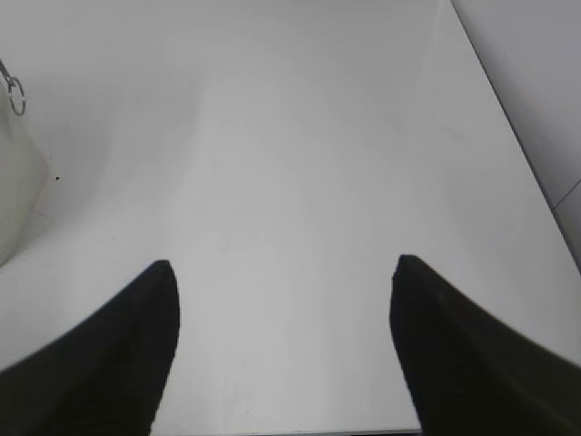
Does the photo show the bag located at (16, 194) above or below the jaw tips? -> above
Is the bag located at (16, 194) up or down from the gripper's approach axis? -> down
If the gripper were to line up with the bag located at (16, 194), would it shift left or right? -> left
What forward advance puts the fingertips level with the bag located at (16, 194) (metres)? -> 0.253
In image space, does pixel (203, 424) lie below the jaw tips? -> yes
